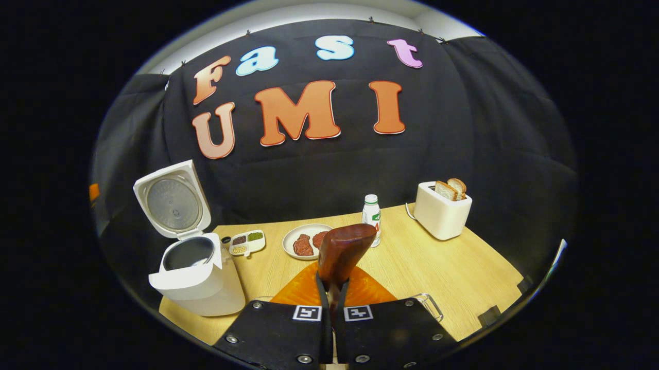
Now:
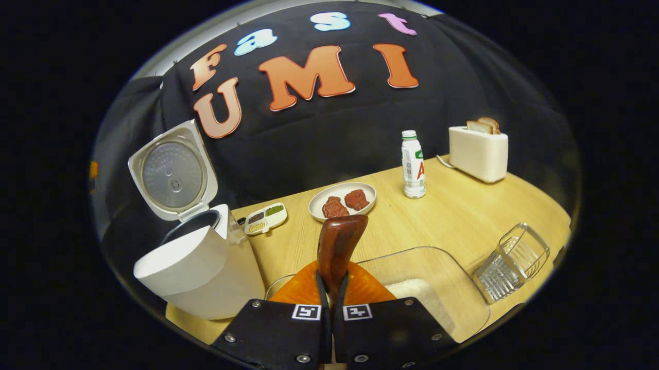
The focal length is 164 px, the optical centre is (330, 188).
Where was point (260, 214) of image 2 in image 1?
[243, 237]
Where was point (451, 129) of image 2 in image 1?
[420, 186]
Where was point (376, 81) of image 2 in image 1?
[362, 126]
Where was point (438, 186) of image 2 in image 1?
[394, 238]
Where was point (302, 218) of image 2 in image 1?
[277, 248]
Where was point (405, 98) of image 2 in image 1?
[387, 144]
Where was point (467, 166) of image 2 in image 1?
[425, 222]
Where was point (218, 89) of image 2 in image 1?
[216, 111]
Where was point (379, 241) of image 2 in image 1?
hidden
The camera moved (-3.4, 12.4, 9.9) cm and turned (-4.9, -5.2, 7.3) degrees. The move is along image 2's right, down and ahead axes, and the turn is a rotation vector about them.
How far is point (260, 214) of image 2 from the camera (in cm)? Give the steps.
In image 1: (243, 237)
Lens distortion: too large to triangulate
Depth by eye ≈ 57.3 cm
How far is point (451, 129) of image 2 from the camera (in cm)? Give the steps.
In image 1: (420, 186)
Lens distortion: too large to triangulate
Depth by eye ≈ 41.1 cm
